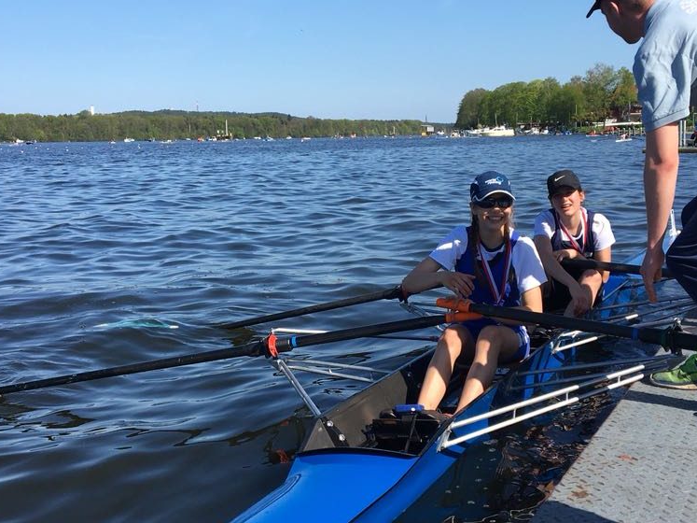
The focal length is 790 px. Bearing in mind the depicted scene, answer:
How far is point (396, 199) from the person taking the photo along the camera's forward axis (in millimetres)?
20216

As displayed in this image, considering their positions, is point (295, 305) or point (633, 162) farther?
point (633, 162)

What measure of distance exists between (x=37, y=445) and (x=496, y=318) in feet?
9.99

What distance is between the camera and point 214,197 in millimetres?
22899

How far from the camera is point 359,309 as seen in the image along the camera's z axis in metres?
8.47

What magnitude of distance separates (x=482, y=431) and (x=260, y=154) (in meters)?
72.5

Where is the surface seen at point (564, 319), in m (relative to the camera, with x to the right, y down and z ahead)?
(1.05, 0.28, 3.82)

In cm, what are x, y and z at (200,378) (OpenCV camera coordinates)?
(-119, 94, 638)

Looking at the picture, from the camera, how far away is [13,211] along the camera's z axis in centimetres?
1932

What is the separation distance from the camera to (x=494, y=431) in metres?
4.35

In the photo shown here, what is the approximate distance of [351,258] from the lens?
37.1 ft

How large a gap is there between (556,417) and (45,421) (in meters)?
3.47

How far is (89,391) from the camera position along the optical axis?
6.18 m

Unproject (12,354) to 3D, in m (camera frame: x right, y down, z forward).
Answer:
(-3.00, 0.83, 7.13)

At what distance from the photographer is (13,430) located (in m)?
5.41

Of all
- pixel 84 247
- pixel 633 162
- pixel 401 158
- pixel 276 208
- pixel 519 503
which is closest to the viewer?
pixel 519 503

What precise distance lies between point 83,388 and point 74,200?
684 inches

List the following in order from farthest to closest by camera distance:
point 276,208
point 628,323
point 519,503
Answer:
point 276,208 → point 628,323 → point 519,503

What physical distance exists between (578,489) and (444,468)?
99cm

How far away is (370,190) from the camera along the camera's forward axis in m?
23.5

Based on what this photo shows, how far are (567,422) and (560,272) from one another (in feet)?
3.40

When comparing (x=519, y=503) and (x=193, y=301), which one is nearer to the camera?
(x=519, y=503)

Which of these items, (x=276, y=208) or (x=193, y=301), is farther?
(x=276, y=208)
